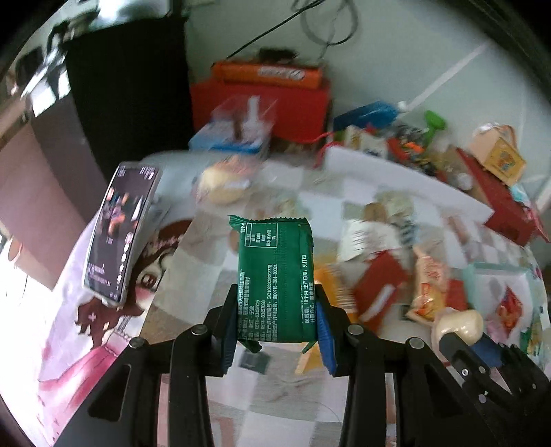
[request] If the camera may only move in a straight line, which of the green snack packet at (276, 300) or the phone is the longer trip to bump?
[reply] the phone
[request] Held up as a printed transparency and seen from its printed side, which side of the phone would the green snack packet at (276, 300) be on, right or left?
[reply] right
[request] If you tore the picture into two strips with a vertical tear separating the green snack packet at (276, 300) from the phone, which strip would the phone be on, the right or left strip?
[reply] left
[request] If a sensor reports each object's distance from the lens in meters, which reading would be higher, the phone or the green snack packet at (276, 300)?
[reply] the phone
